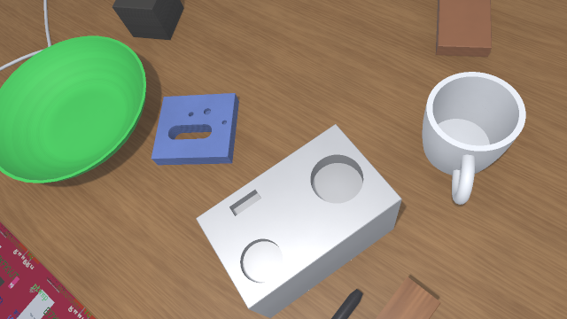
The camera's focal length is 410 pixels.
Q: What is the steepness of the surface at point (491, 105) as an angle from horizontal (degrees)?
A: 86 deg
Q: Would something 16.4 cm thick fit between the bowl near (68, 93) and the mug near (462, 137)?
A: yes
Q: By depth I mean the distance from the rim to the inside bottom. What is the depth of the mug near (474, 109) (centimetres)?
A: 6.0 cm
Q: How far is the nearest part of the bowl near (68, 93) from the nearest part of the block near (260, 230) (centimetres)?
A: 13.7 cm
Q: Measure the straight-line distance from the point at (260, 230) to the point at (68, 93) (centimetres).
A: 33.1 cm
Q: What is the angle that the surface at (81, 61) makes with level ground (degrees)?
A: 42 deg
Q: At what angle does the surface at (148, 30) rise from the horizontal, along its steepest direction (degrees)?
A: 90 deg
